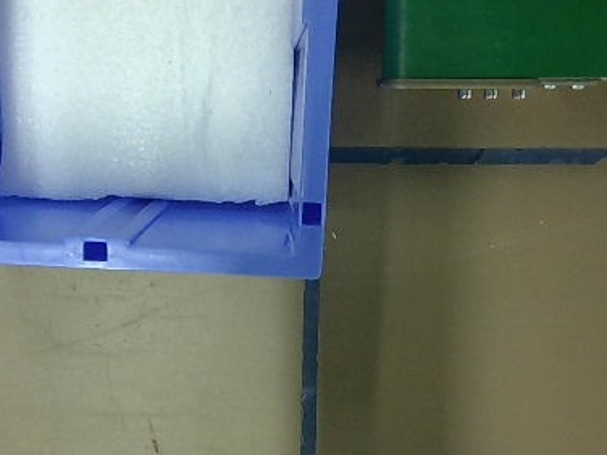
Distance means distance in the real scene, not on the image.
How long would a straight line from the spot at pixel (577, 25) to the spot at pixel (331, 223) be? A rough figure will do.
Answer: About 7 inches apart.
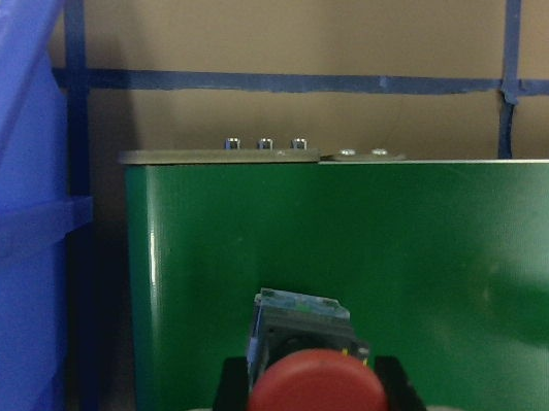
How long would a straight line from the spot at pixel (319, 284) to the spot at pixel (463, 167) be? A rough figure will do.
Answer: About 3 inches apart.
